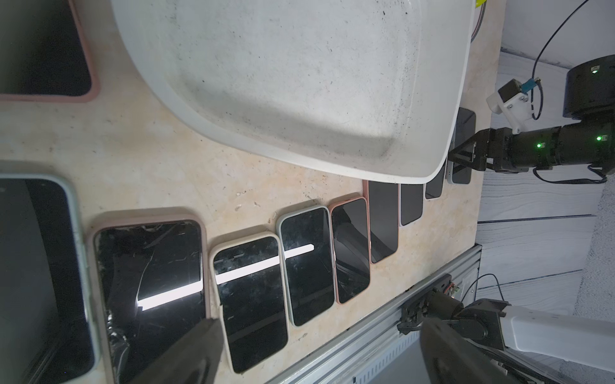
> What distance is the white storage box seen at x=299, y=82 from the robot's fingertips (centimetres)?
22.2
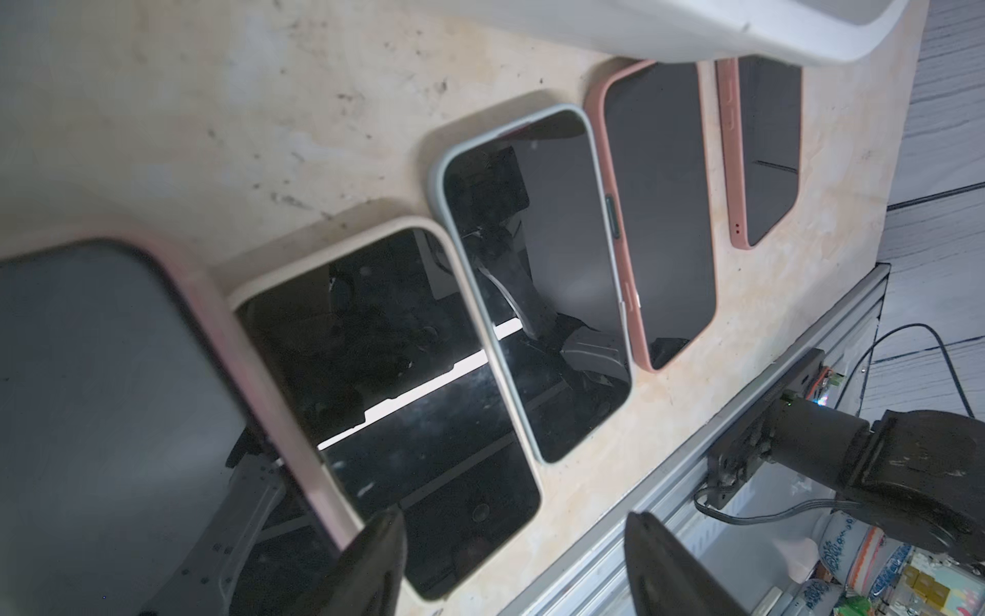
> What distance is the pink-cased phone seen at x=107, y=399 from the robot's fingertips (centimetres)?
10.5
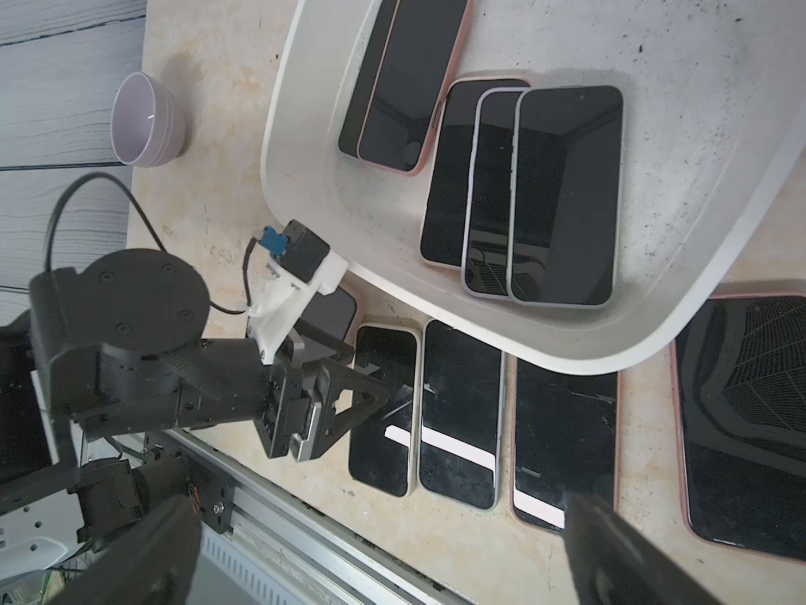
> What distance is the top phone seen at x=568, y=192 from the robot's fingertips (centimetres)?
26.1
